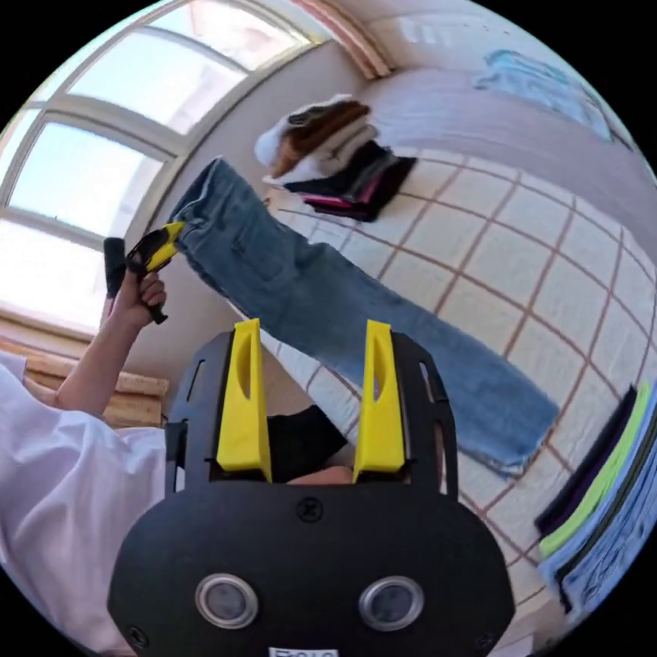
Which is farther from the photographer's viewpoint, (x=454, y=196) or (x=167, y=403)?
(x=167, y=403)

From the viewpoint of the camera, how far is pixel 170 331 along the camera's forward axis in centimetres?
146.1

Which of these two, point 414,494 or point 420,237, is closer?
point 414,494

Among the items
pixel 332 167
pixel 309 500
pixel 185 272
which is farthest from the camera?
pixel 185 272

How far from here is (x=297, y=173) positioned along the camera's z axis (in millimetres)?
656

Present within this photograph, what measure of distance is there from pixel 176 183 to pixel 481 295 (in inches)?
69.17

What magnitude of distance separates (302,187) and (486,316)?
30.91 inches

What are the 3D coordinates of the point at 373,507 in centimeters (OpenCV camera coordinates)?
(1.2, 4.4, 4.1)

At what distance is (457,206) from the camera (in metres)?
0.594

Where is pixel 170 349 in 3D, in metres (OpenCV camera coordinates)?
(-1.348, 0.152, 1.515)

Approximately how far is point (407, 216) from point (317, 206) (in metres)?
0.412

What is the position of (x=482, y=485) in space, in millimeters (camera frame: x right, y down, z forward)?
(391, 371, 357)

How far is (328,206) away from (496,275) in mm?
684

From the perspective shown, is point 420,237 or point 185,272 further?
point 185,272

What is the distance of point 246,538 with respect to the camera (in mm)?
32

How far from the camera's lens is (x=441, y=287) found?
0.569m

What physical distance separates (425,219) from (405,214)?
8.1 centimetres

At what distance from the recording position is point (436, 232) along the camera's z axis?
61.8 cm

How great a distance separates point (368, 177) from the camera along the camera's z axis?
67.3 cm

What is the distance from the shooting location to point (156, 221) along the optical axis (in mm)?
1067

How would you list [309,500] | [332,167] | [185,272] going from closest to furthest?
[309,500] → [332,167] → [185,272]

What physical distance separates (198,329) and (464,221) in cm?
188.7

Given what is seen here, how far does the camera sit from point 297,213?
1.065m
